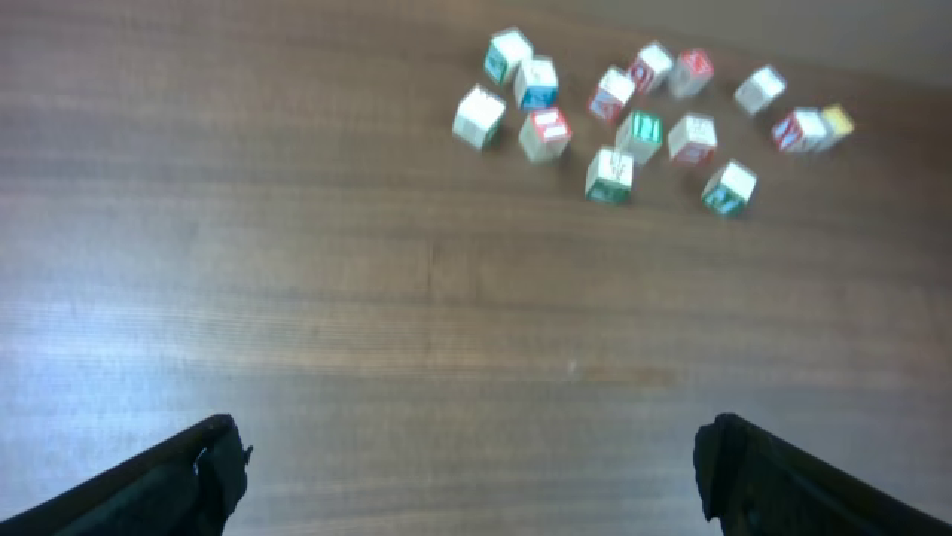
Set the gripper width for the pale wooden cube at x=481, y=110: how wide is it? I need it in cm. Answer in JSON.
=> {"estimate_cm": 3.6}
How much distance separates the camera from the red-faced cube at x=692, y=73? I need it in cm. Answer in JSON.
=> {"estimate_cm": 47.7}
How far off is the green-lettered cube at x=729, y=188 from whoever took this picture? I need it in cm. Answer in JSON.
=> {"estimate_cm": 42.3}
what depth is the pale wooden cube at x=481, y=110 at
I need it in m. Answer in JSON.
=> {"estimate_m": 0.390}
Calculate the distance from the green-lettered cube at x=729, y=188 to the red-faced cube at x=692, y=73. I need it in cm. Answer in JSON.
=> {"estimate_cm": 13.5}
